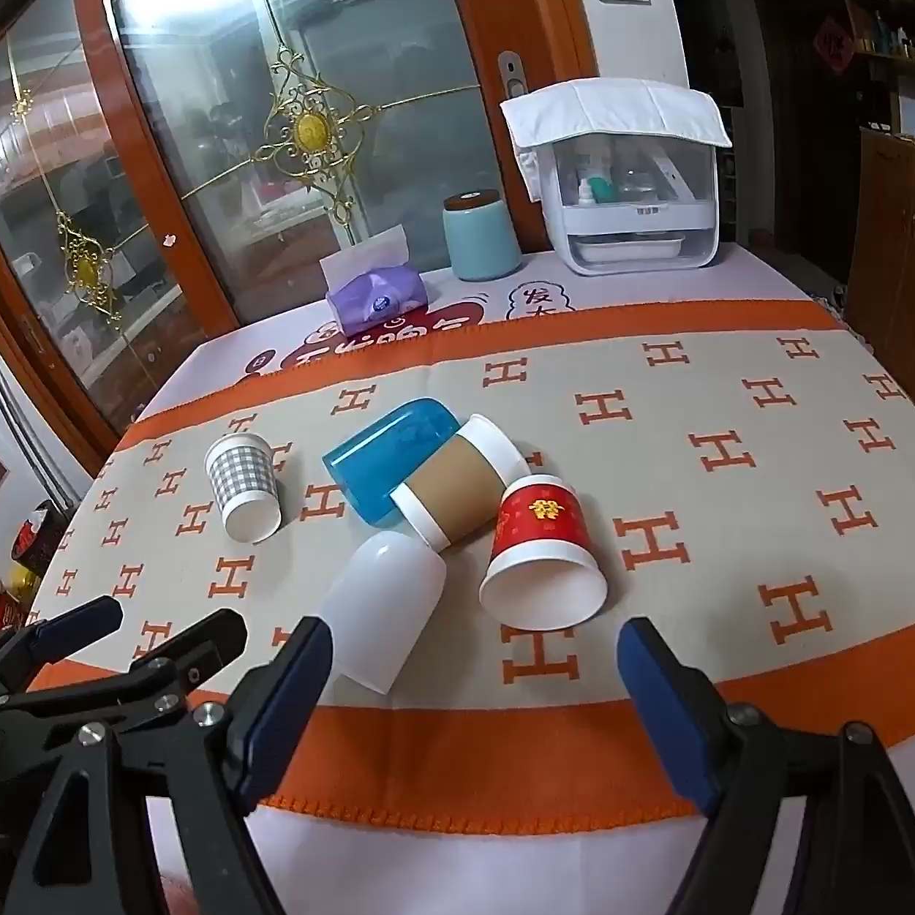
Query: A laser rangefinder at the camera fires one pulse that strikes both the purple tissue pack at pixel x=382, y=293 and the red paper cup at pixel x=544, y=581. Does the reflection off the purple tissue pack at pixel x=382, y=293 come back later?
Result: yes
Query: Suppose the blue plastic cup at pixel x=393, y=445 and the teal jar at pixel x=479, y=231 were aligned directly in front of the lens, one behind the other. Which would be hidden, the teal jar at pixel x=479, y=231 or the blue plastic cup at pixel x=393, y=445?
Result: the teal jar
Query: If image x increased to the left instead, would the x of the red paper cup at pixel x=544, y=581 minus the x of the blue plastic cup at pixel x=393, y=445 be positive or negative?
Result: negative
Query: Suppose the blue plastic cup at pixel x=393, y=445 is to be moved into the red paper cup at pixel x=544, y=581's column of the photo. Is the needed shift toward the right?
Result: yes
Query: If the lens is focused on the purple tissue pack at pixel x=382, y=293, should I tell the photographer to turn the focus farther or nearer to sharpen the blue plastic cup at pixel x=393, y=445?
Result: nearer
